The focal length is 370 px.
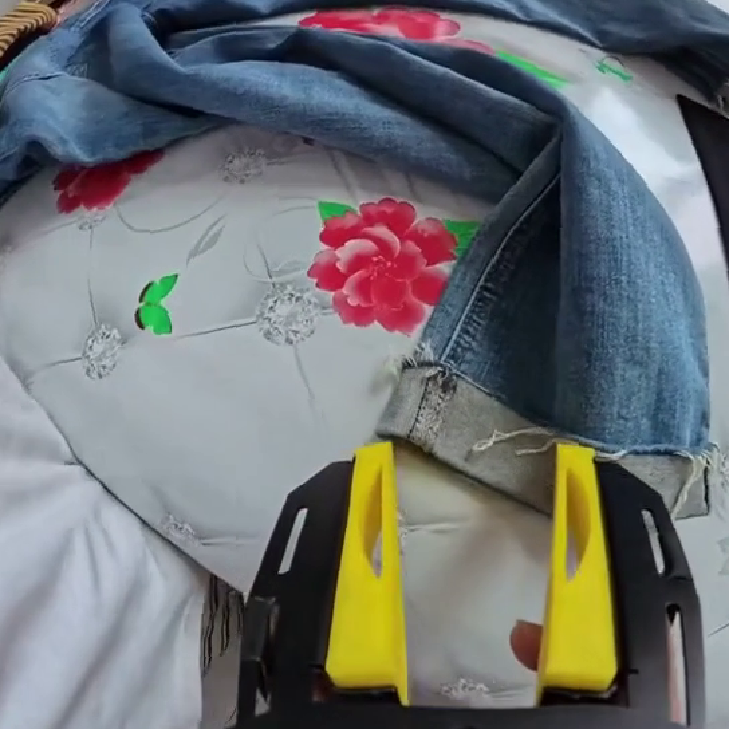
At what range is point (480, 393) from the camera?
0.198m

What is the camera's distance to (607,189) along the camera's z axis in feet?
0.562

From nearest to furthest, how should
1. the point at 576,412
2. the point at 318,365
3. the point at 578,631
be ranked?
the point at 578,631 < the point at 576,412 < the point at 318,365

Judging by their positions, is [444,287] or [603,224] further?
[444,287]

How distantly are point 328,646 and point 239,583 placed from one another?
0.182 meters

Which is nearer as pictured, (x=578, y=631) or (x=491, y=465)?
(x=578, y=631)

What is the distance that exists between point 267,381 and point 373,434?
69mm

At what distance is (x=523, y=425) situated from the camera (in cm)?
18.9

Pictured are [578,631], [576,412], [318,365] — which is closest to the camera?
[578,631]

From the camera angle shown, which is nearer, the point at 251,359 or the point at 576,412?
the point at 576,412

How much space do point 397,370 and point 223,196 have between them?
0.177m

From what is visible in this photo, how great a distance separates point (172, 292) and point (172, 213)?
6.6 cm

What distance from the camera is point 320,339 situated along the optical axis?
22.2 centimetres

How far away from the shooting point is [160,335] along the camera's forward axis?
23.2 centimetres

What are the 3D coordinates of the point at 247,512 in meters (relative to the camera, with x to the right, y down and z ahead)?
(-0.072, 0.082, 0.206)

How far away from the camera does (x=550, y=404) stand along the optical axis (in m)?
0.187

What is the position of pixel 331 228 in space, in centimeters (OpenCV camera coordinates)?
(-2.3, -8.7, 23.9)

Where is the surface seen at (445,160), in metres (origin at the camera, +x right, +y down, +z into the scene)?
(0.045, -0.134, 0.227)

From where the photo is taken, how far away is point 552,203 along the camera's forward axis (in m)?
0.203

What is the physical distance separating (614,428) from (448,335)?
0.336 feet

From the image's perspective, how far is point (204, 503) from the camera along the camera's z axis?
211 mm

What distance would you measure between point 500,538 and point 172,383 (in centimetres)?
21.8

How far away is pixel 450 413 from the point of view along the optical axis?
0.198m
